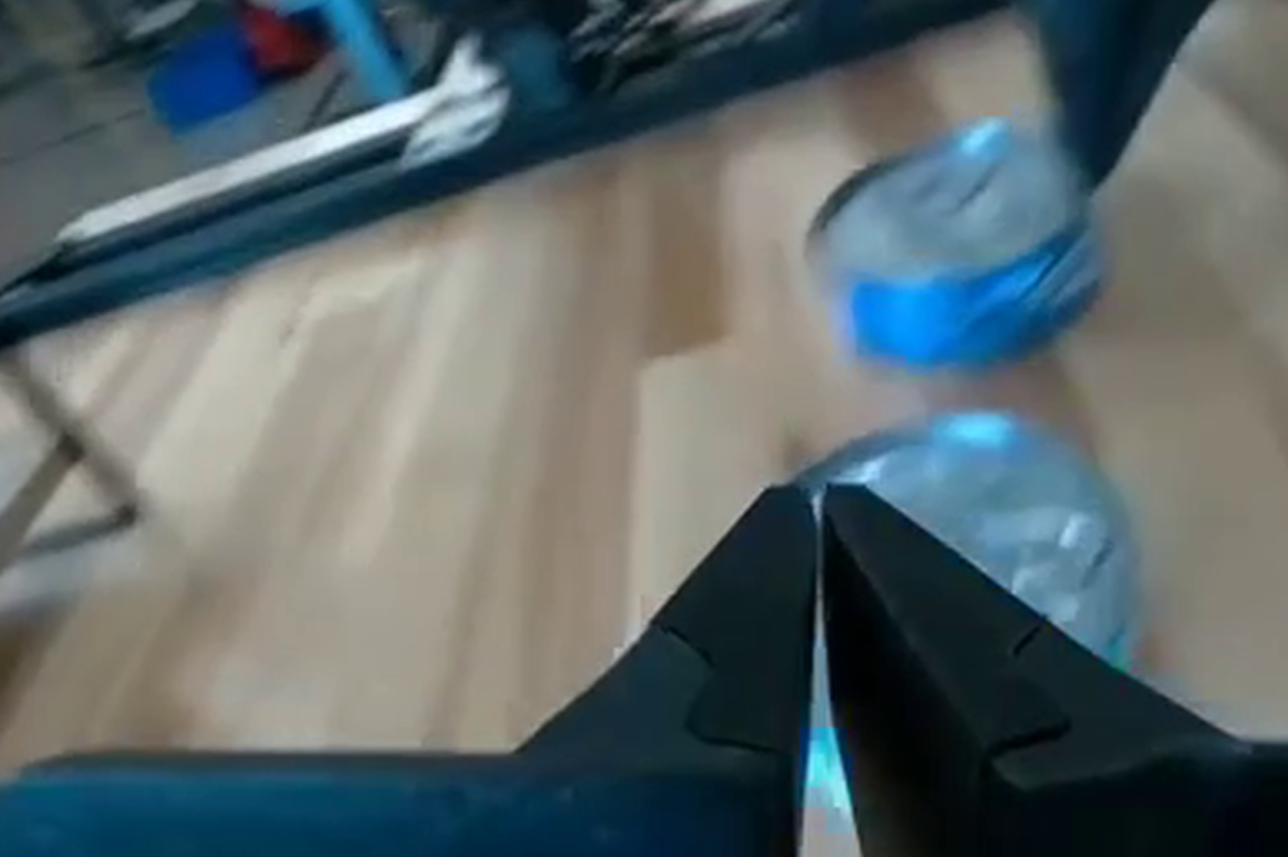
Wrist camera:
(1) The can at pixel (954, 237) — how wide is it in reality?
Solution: 8.0 centimeters
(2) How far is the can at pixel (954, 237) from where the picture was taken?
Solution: 32.3 centimeters
